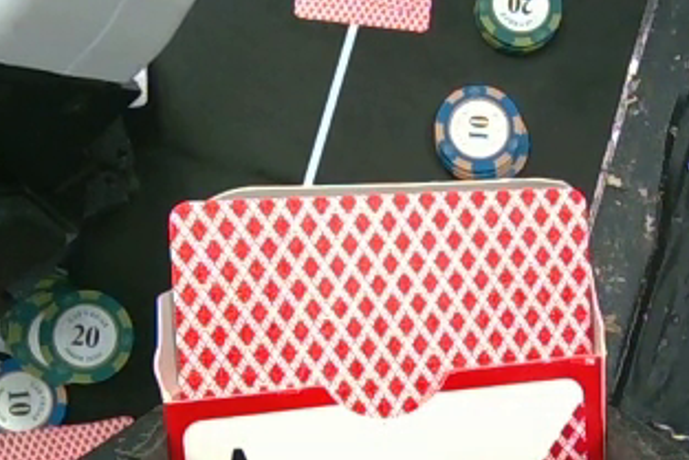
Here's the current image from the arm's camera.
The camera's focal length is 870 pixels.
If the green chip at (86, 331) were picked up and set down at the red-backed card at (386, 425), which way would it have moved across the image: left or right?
right
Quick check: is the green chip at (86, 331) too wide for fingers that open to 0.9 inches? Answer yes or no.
yes
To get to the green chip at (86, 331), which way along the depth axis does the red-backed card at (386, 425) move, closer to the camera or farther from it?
farther
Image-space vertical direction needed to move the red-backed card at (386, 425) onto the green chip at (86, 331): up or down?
up
